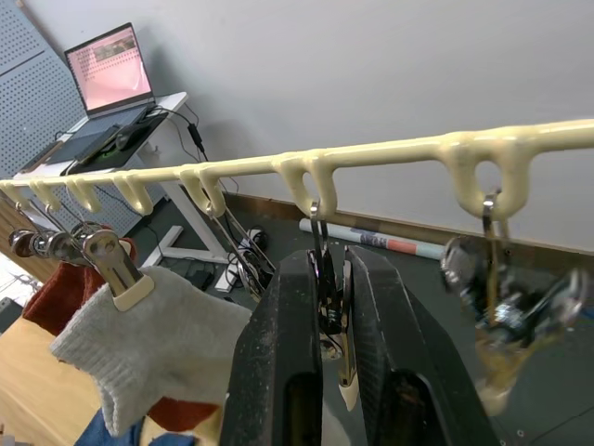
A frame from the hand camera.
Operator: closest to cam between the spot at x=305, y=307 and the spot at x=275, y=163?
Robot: The spot at x=305, y=307 is closer.
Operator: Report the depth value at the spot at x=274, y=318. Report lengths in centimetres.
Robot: 6.9 cm.
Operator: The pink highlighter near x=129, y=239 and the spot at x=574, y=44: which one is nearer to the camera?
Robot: This image doesn't seem to have a pink highlighter in it.
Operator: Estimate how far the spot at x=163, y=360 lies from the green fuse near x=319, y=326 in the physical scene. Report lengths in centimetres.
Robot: I can't see the green fuse here.
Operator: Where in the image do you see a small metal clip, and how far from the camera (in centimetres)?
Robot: x=327, y=306, 9.6 cm
